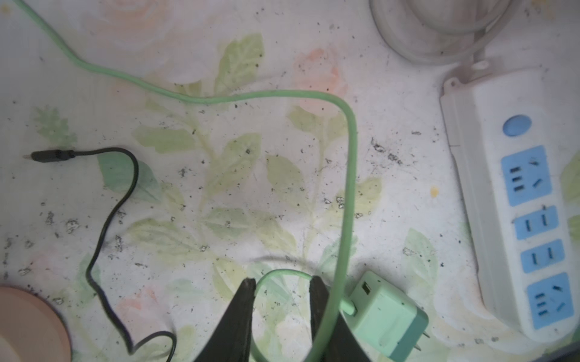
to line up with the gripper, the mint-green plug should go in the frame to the left.
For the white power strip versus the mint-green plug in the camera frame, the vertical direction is up.
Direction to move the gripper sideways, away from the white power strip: left.
